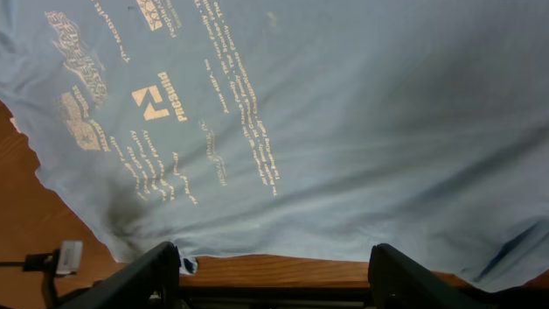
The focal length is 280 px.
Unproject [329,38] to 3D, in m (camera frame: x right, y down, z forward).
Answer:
(0.043, -0.091, 0.222)

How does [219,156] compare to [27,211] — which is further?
[27,211]

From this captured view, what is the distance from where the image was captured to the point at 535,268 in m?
0.234

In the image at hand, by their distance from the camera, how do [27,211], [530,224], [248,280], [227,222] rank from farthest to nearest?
[27,211], [248,280], [227,222], [530,224]

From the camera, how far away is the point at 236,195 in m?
0.343

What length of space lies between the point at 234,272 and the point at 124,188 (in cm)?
21.2

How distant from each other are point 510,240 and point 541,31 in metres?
0.164

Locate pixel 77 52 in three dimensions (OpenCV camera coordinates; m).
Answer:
(-0.238, -0.124, 0.338)

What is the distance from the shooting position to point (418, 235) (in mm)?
269

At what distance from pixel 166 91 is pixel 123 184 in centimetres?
19.9

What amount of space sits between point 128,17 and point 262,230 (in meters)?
0.279

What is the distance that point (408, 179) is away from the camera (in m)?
0.248

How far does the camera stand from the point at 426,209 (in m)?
0.254

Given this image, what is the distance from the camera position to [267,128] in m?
0.282

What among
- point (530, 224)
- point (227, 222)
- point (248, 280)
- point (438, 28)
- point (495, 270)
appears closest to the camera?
point (438, 28)

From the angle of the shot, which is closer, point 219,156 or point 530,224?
point 530,224

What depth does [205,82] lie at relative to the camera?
28.6 centimetres

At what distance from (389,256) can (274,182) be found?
23.2 cm

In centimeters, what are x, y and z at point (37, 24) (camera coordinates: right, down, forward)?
(-29.3, -16.0, 34.5)

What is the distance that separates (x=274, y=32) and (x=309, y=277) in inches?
11.34

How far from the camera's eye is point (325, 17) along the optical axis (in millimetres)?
216

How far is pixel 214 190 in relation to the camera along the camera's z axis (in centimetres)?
35.4

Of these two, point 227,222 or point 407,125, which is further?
point 227,222
